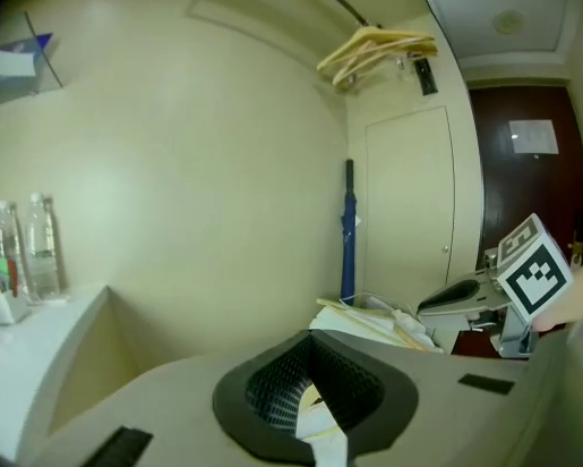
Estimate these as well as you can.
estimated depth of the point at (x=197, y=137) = 40cm.
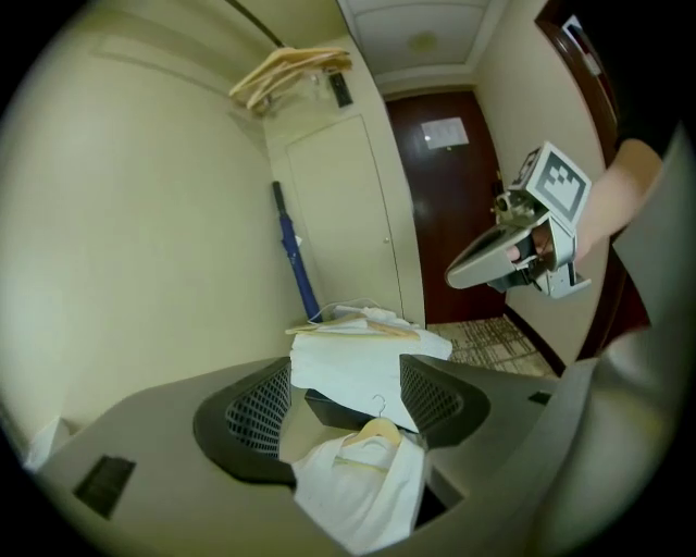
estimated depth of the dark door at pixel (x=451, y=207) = 107cm.
